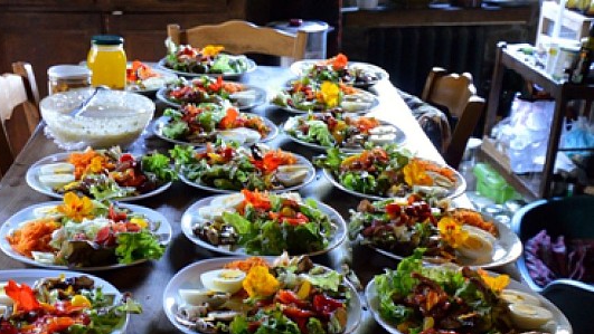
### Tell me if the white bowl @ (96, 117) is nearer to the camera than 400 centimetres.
yes

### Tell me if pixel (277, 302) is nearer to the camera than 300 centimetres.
yes

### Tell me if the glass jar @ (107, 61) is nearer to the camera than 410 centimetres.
yes

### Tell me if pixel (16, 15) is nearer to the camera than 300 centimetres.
no

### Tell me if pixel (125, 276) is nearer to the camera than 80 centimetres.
no

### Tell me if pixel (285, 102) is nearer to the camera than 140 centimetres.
no

